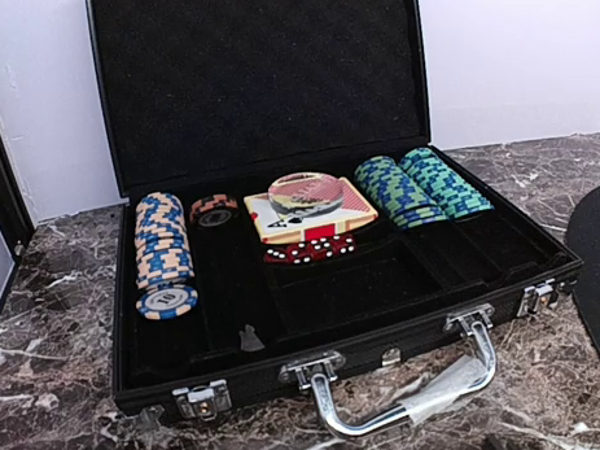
What's the depth to the open black case at (258, 68)? Report lengths in cm. Digits only.
Answer: 36.4
Which one is closer up, point (423, 186) or point (550, 136)?
Answer: point (423, 186)
What is the depth value of point (377, 77)? Report lengths in cm. Digits only.
Answer: 40.0
Which is farther from the spot the photo was taken from, point (156, 139) or point (421, 96)?
Answer: point (421, 96)
Tell me the distance from the camera to point (565, 182). Report lengths in cm. Digits only.
Answer: 41.9
From this vantage point, how far off is point (143, 34)? Report lengths in cm. Digits only.
Answer: 32.6
How far are point (377, 77) and point (565, 182) from each other? Report lengths in cm. Digits only.
Answer: 23.1
